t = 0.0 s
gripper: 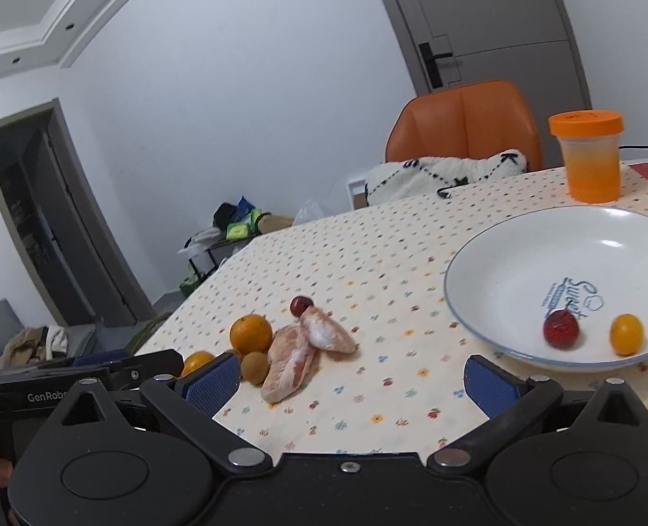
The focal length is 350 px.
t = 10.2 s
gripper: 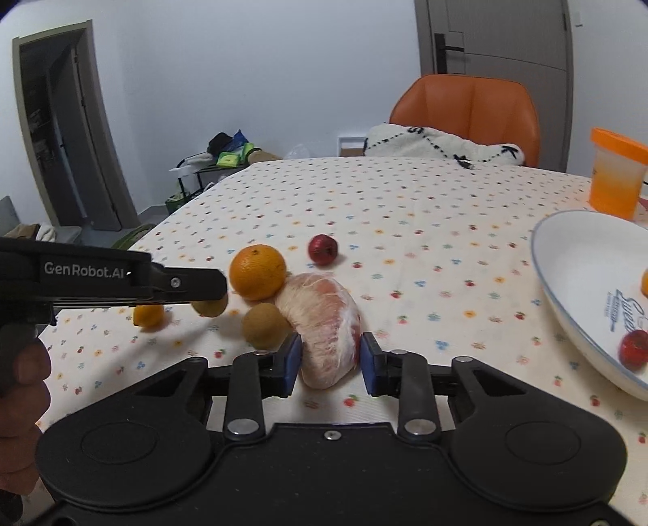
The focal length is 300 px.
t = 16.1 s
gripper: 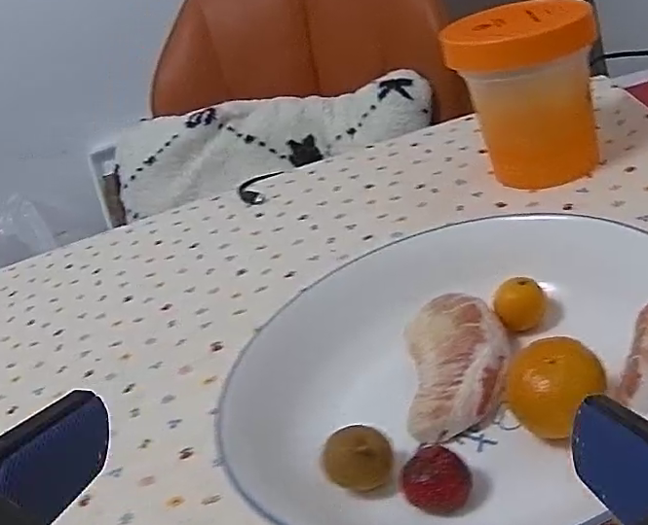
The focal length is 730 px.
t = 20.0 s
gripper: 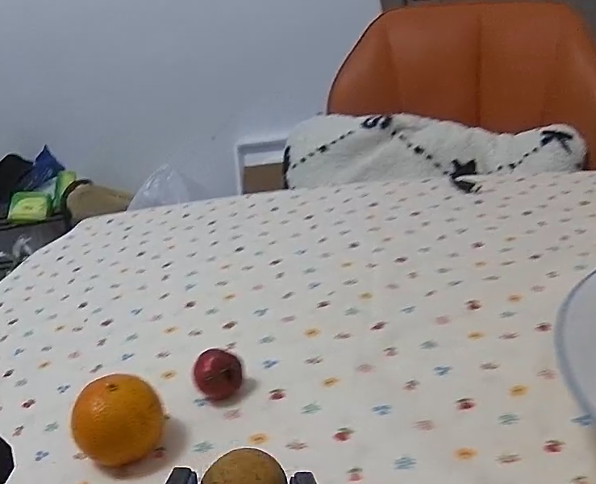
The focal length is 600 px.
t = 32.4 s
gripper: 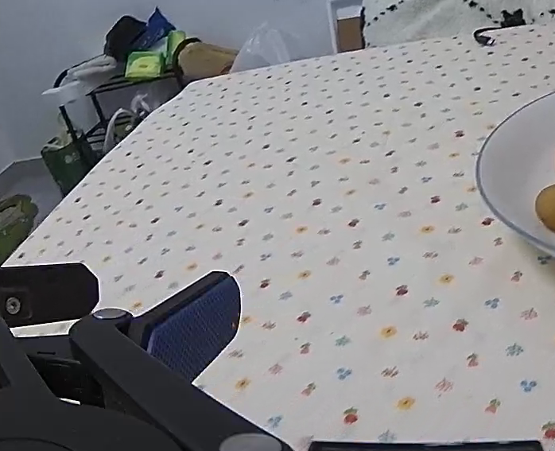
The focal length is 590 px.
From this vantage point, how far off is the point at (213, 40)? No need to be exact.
206 cm
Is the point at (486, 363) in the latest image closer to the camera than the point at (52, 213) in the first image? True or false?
true
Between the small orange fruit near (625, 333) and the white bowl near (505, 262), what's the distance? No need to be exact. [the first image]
14 cm
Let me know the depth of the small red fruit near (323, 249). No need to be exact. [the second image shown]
23 cm
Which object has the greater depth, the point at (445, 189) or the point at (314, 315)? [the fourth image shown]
the point at (445, 189)
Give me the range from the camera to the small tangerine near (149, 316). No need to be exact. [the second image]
19 cm
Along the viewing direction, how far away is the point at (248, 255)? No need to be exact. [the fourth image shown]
44 cm
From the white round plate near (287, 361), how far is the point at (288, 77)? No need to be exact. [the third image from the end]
77 cm
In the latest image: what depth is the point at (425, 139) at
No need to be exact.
45 cm
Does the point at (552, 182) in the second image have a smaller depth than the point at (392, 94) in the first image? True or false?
true
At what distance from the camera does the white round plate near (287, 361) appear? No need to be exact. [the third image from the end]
33 cm
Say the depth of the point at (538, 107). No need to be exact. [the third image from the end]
43 cm
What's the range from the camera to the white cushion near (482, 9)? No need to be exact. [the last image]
89 cm
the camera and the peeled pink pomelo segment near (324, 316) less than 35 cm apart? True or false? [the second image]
true
